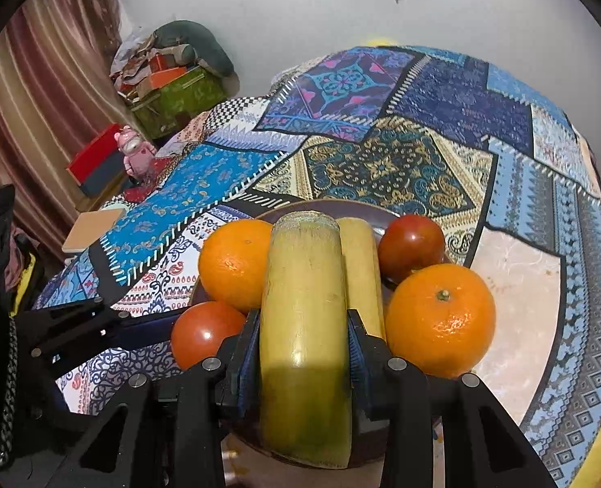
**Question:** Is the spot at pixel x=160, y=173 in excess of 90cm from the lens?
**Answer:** no

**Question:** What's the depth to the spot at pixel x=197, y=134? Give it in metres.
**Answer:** 0.816m

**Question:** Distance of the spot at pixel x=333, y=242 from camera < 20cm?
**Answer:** yes

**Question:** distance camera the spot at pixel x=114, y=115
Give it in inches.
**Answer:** 43.2in

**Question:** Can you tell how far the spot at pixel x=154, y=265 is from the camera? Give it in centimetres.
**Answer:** 22.4cm

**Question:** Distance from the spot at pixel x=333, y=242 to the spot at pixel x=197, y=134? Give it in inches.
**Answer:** 35.5in

